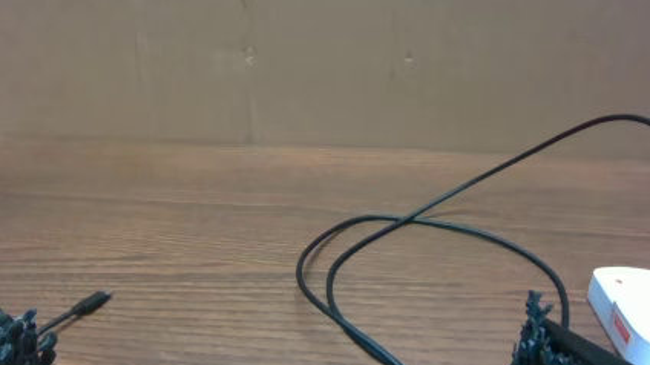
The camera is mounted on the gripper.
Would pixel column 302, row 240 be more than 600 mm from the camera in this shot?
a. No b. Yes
a.
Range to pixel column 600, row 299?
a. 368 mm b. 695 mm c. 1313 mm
a.
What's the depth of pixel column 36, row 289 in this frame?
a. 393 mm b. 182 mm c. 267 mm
a.
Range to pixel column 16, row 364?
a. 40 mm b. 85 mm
b.
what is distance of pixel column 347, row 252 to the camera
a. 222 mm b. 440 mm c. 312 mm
b.
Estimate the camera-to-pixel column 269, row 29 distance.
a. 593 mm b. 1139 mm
a.
